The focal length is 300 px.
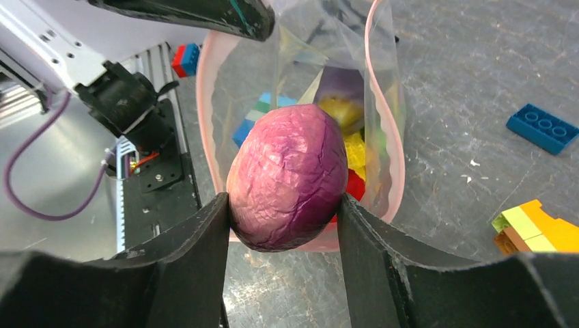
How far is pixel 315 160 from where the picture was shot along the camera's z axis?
122 millimetres

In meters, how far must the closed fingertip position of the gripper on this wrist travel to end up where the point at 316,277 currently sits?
0.222

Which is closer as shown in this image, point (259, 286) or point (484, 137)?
point (259, 286)

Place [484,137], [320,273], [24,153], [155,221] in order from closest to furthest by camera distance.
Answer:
[320,273]
[484,137]
[155,221]
[24,153]

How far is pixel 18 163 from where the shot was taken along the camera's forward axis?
57.7 centimetres

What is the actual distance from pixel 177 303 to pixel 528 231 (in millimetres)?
337

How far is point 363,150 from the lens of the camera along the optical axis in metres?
0.266

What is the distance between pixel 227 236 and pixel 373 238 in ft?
0.218

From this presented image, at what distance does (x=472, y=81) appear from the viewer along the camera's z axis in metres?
0.432

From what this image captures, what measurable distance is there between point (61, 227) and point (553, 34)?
81.7 cm

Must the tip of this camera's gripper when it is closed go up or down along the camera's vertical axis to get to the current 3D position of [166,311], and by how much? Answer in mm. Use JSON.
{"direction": "down", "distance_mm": 17}

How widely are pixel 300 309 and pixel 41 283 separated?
0.324 meters

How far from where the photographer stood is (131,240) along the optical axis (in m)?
0.416

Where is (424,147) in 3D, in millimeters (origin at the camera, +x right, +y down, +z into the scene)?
(182, -24, 394)

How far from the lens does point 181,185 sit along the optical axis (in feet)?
1.479

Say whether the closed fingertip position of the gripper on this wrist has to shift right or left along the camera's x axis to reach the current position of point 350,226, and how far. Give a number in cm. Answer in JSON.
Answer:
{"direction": "right", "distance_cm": 2.6}

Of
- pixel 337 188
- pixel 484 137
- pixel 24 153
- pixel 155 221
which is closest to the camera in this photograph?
pixel 337 188

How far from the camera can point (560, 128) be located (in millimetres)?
341

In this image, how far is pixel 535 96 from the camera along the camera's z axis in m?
0.395

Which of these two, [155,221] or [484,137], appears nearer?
[484,137]

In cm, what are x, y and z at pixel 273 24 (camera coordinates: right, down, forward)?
(-0.7, -7.1, 15.0)

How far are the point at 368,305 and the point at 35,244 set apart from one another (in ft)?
1.856

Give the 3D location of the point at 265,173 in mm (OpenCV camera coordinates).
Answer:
(-9, 3, 123)

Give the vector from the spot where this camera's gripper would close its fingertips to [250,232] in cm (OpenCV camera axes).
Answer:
(-1.5, 1.3, -2.1)

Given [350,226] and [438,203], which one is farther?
[438,203]

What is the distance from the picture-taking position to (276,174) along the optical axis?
121 millimetres

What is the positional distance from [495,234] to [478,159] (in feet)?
0.315
